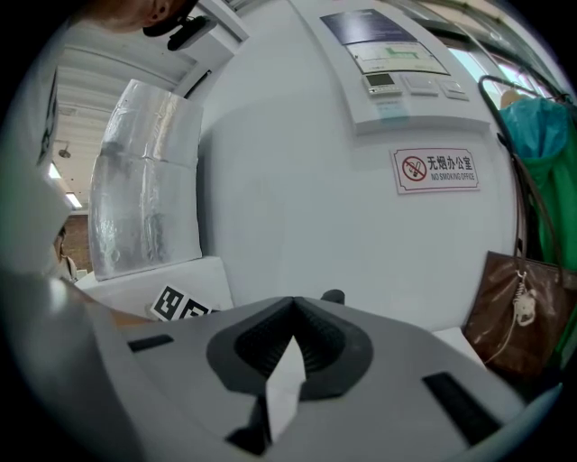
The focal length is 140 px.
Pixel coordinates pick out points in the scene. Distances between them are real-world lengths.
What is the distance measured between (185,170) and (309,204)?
0.460m

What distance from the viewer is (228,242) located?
0.477m

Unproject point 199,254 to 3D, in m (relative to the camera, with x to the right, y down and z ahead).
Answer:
(-0.335, 0.091, 0.437)

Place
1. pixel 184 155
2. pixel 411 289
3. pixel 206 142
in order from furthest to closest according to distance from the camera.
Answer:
pixel 206 142 > pixel 184 155 > pixel 411 289

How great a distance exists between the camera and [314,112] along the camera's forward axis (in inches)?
13.16

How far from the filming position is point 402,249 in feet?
0.879

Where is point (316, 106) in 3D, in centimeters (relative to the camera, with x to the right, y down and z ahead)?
(7.6, -37.6, 32.9)

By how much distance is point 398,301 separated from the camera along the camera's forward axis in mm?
270

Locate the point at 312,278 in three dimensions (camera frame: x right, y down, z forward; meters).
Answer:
(0.056, 0.132, 0.358)

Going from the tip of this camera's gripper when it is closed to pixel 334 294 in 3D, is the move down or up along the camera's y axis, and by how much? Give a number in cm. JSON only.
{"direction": "down", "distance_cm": 6.9}

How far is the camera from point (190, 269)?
351 mm

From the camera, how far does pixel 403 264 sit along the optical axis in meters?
0.267

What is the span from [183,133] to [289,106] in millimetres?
410

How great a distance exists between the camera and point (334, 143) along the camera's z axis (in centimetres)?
32.1

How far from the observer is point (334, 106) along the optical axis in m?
0.308

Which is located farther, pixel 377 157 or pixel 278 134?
pixel 278 134

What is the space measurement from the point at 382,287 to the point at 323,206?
256mm

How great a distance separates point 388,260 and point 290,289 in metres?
0.274

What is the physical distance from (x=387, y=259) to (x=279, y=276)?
29.8 cm

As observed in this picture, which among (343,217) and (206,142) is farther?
(206,142)

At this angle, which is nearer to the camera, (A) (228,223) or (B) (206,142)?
(A) (228,223)

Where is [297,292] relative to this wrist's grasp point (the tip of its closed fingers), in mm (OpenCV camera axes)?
(22, 130, 269)

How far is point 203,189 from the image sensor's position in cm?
54.6

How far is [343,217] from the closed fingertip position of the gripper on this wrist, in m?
0.269

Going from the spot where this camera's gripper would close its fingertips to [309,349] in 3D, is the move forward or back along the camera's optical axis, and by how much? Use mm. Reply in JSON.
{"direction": "back", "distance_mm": 29}

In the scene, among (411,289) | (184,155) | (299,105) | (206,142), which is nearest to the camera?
(411,289)

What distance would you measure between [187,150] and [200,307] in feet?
1.762
